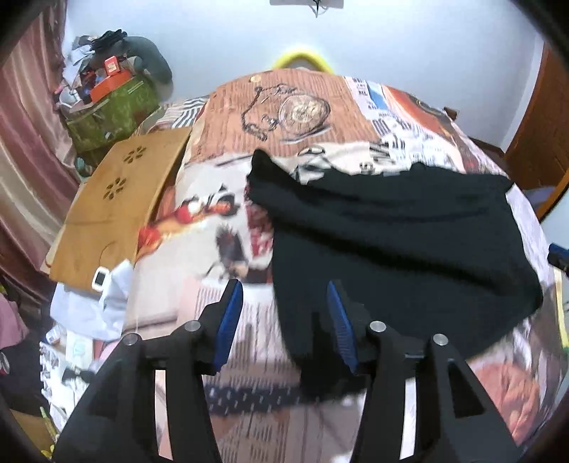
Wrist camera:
Nearer to camera: the spot at (200, 77), or the brown board at pixel (121, 206)?
The brown board at pixel (121, 206).
What's the range from the camera to the black garment at pixel (391, 242)?
Its depth is about 202 mm.
Give me the depth of the bed at pixel (302, 107).
That's 475 mm.
Quick one: the spot at (260, 53) nearer the lens than the spot at (405, 101)? (yes/no)
no
